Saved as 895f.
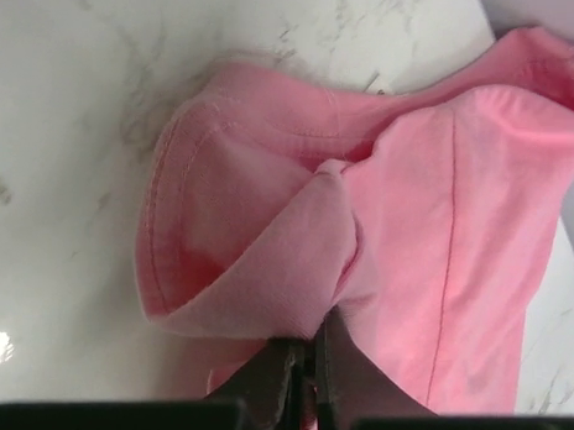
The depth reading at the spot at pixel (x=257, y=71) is 15.0 cm.
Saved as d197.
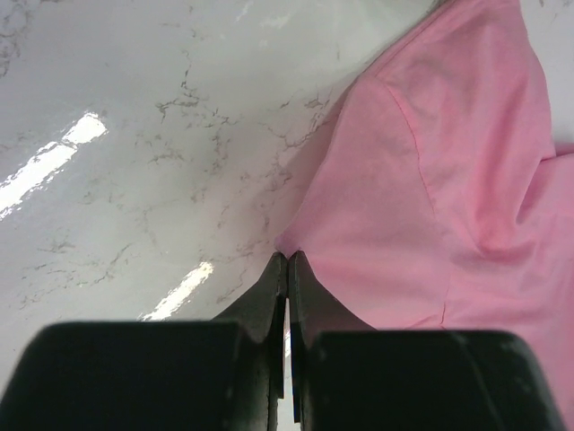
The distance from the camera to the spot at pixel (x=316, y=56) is 23.5 cm.
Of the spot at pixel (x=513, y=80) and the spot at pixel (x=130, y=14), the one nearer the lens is the spot at pixel (x=130, y=14).
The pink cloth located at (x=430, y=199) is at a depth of 28.4 cm.
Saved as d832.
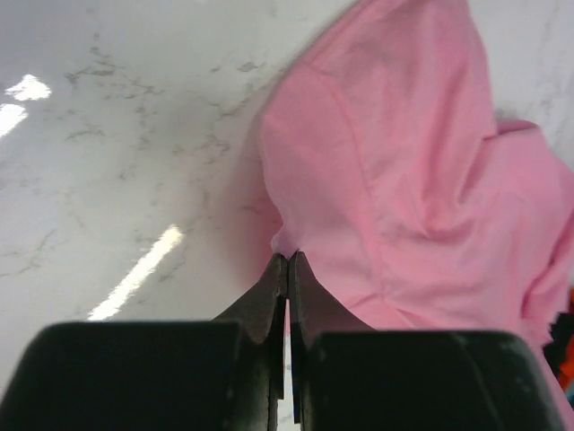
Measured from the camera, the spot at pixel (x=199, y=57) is 20.7 cm away.
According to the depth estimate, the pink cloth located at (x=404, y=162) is 25.0 cm from the camera.
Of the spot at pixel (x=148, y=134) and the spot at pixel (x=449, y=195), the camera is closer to the spot at pixel (x=148, y=134).
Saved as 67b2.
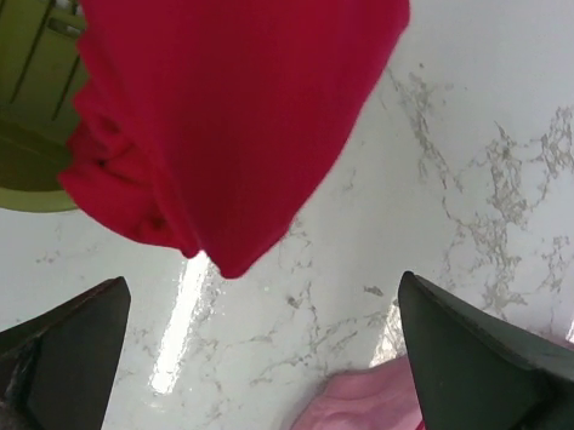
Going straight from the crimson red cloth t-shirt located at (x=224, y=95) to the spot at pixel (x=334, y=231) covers 21.1 cm.
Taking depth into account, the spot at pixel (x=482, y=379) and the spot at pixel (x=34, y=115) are 33.1 cm apart.
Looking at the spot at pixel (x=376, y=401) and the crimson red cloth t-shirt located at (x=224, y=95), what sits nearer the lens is the crimson red cloth t-shirt located at (x=224, y=95).
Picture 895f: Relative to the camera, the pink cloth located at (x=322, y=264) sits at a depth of 12.9 cm.
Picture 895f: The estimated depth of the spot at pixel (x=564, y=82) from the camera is 19.8 cm.
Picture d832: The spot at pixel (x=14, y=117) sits 17.0 cm from the camera.
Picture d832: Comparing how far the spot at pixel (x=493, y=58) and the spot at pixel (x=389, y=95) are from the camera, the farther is the spot at pixel (x=493, y=58).
